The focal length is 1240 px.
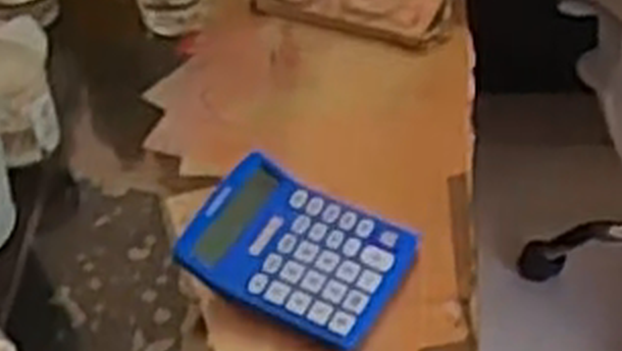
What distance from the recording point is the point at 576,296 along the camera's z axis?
1.782m

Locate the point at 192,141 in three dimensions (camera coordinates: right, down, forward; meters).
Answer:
(-0.097, -0.027, 1.016)

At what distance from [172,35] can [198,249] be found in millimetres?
329

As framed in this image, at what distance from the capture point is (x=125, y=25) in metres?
1.232

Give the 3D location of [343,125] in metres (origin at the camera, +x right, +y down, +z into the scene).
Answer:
(0.027, -0.042, 1.048)

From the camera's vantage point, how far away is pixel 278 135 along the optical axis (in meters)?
1.037

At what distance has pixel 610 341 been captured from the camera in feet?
5.782

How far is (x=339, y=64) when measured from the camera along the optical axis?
1.081 metres

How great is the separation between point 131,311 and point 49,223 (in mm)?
202

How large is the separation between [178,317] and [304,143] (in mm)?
211

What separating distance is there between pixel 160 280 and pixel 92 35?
1.325ft

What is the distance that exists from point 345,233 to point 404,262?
4.9 cm

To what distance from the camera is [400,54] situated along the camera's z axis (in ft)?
3.563

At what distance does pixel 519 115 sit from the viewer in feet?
6.810

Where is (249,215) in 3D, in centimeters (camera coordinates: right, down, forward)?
(-4.4, 2.9, 89.9)

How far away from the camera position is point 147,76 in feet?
3.890

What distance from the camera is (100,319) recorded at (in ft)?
2.926

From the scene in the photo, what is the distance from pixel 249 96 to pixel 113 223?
17.1 cm
